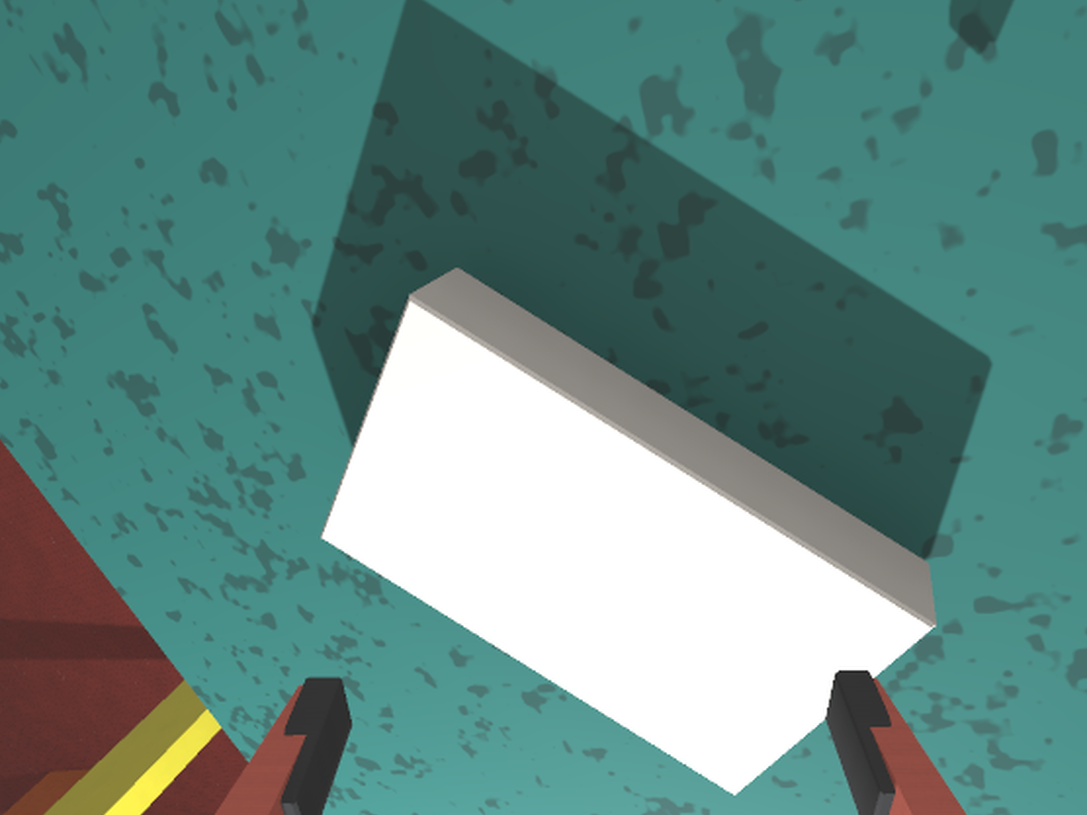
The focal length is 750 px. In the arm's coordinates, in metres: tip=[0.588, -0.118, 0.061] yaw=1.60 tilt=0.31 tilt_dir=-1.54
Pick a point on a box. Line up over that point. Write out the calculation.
Box: pixel (614, 536)
Going straight down, the gripper lands at: (642, 571)
Offset right in the image: about -0.006 m
Offset up in the image: about 0.007 m
Image right, in the arm's axes = (cos(yaw), sin(yaw)) = (cos(1.60), sin(1.60)) = (-0.029, 1.000)
Image up, in the arm's axes = (-sin(yaw), cos(yaw)) = (-1.000, -0.029)
Move = offset right * image right + offset up * image up = -0.006 * (-0.029, 1.000) + 0.007 * (-1.000, -0.029) = (-0.007, -0.006) m
Goal = tip + move = (0.588, -0.118) + (-0.007, -0.006) = (0.581, -0.124) m
Distance to move = sqrt((-0.007)^2 + (-0.006)^2) = 0.009 m
Lined up before moving (within 0.02 m)? 0.009 < 0.02, so yes
